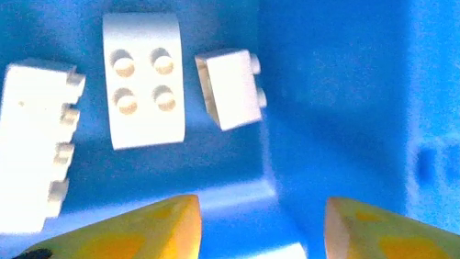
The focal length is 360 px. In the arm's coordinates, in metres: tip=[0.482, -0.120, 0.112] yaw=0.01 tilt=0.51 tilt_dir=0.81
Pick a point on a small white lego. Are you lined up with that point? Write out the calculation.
Small white lego: at (233, 98)
Going straight down, the gripper lands at: (194, 130)
Error right in the picture ~ 0.012 m
Error up in the picture ~ 0.021 m
Picture right, in the arm's axes = (cos(yaw), sin(yaw)) = (cos(0.01), sin(0.01)) = (1.000, 0.010)
Picture up, in the arm's axes = (-sin(yaw), cos(yaw)) = (-0.010, 1.000)
Move = error right * picture right + error up * picture up = 0.012 * (1.000, 0.010) + 0.021 * (-0.010, 1.000) = (0.012, 0.021) m
New position = tip + move = (0.482, -0.120) + (0.012, 0.021) = (0.494, -0.099) m
Length of the move = sqrt(0.012**2 + 0.021**2) = 0.024 m
Lined up (within 0.02 m)? 0.024 >= 0.02, so no
